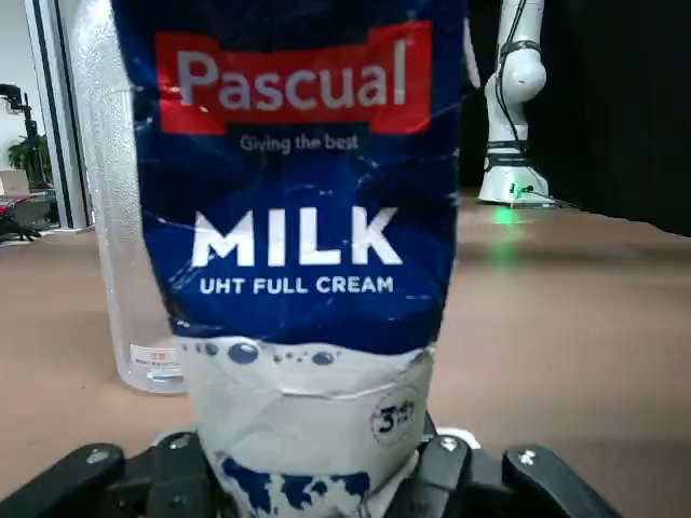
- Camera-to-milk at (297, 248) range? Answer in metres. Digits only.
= 0.074
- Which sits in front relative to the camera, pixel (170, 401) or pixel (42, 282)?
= pixel (170, 401)
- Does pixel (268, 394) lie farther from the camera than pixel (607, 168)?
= No.
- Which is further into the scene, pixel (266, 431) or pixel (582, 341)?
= pixel (582, 341)
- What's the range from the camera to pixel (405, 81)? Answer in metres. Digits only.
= 0.069
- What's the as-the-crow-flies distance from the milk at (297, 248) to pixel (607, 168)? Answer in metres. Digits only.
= 1.235
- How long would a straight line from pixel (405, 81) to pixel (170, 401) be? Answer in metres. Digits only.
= 0.248
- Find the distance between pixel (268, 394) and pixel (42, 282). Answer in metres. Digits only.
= 0.530
